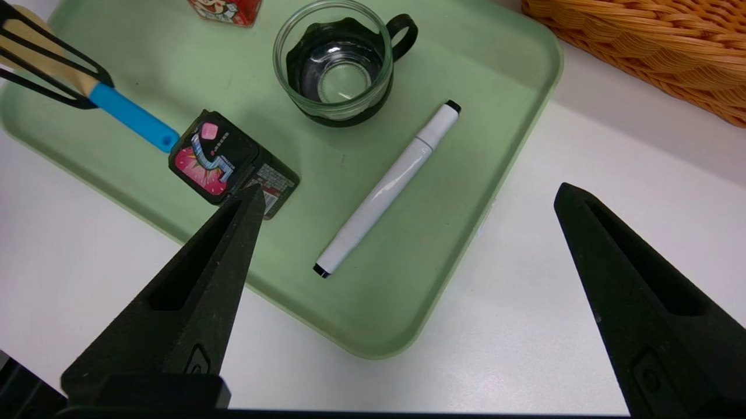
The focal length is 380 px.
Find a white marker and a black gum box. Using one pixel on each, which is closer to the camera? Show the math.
White marker: at (387, 185), depth ≈ 26.2 cm
Black gum box: at (225, 157), depth ≈ 20.4 cm
Compare the depths: 20.4 < 26.2
Closer: black gum box
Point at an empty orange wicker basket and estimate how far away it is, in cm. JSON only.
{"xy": [641, 53], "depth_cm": 24.1}
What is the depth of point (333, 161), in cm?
28.2
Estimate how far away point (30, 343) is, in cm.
28.4
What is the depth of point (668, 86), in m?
0.263
